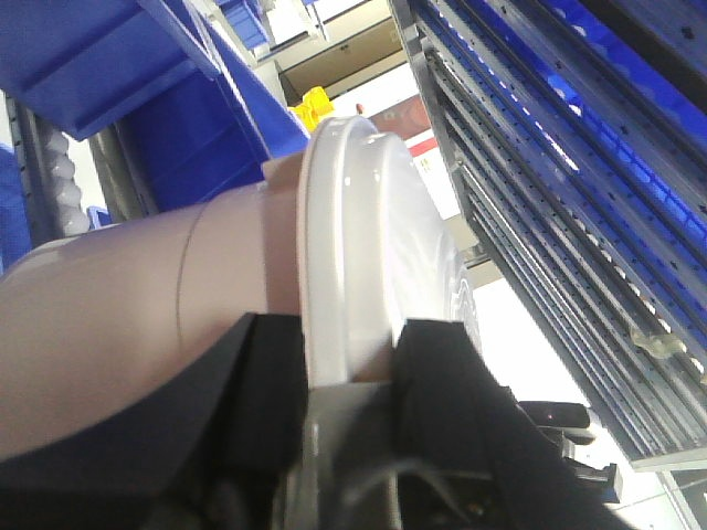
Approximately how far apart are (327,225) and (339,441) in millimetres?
42

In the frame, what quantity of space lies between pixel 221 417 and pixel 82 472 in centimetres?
2.3

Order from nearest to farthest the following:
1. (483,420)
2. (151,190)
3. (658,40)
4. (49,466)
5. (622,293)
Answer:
(49,466) < (483,420) < (658,40) < (151,190) < (622,293)

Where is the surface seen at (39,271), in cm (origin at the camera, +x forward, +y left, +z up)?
(17.1, 9.4, -1.0)

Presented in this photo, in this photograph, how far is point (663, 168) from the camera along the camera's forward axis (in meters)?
0.519

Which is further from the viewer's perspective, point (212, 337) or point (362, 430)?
point (212, 337)

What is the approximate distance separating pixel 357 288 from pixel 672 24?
41.7 cm

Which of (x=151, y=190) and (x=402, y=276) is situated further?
(x=151, y=190)

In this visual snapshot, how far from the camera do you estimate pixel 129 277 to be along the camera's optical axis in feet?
0.492

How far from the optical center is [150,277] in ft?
0.490

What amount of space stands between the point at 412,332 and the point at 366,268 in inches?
0.63

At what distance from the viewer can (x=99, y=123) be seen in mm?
578

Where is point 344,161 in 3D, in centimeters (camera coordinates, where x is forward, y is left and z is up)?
(12.2, -0.1, 1.8)

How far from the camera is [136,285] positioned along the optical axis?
0.484ft

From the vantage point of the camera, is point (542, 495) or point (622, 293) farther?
point (622, 293)

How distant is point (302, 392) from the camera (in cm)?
9.3

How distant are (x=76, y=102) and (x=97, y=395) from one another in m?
0.478

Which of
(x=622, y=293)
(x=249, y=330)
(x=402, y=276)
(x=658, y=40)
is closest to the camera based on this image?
(x=249, y=330)

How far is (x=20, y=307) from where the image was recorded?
0.161m

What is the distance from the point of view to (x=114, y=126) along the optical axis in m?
0.689

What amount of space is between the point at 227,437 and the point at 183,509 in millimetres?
17

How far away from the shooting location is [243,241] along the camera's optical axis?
5.99 inches

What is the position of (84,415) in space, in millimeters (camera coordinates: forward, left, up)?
(135, 63, -43)
